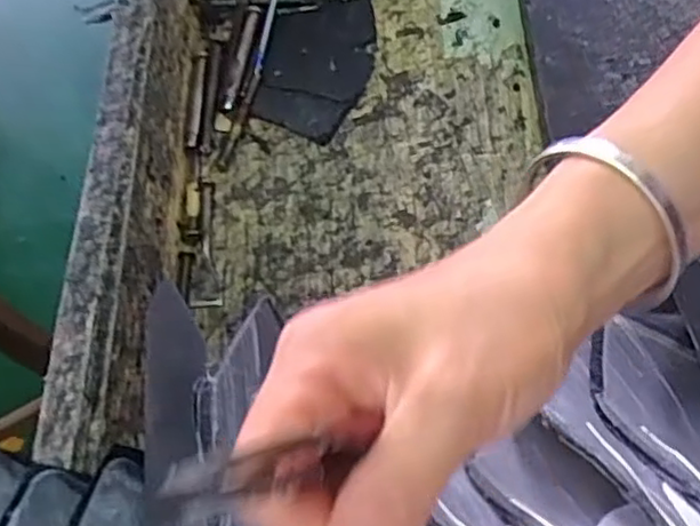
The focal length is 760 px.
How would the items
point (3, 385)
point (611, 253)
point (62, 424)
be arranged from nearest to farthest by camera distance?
1. point (611, 253)
2. point (62, 424)
3. point (3, 385)

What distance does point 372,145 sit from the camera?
1.599 ft

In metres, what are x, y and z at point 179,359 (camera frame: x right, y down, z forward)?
(-0.066, 0.038, 0.309)

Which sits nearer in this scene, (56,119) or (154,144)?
(154,144)

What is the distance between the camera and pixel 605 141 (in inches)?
8.88

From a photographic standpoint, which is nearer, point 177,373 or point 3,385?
point 177,373

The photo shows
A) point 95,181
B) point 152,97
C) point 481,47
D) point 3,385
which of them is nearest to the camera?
point 95,181

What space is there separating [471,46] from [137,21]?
0.21 meters

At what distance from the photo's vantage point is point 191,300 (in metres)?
0.46

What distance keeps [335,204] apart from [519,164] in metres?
0.12

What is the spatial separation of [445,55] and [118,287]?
0.26 m

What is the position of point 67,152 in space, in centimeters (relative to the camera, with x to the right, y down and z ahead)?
(-57.2, -22.6, 164.6)

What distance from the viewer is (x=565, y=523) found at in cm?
30.1

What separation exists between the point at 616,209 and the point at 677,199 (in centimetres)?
2.6

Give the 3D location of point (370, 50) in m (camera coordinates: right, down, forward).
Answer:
(0.015, -0.145, 0.523)

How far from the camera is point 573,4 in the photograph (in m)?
0.48

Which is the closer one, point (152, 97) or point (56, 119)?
point (152, 97)

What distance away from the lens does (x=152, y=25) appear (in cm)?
47.4

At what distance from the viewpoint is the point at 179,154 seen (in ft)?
1.60

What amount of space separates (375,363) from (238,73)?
1.210 feet

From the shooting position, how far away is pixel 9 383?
1.24 metres

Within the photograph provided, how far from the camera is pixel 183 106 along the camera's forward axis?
1.650 feet

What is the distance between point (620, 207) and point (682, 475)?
14.2 centimetres
